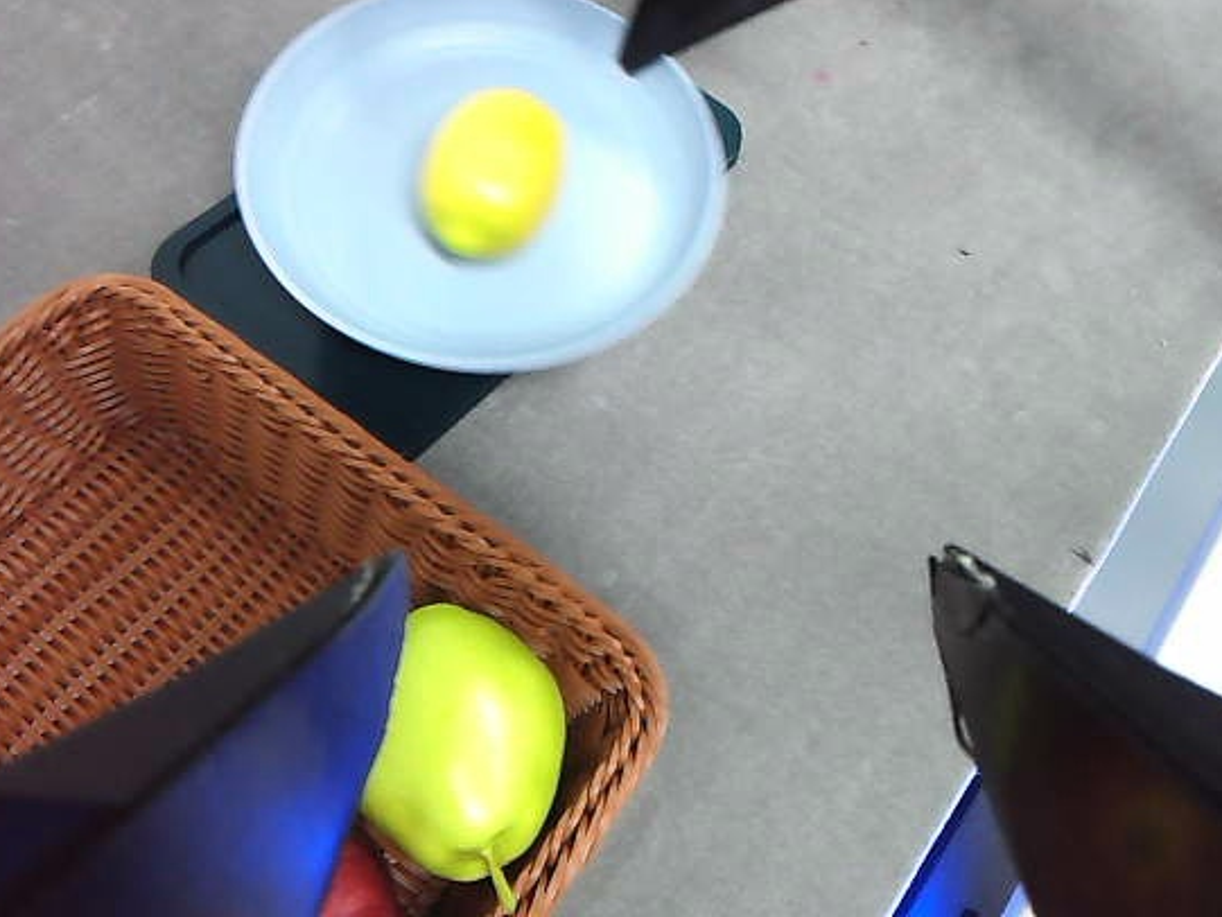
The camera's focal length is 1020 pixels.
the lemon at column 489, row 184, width Looks like 6.1 centimetres.
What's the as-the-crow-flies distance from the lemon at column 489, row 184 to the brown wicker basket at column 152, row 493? They're about 19.0 centimetres apart.
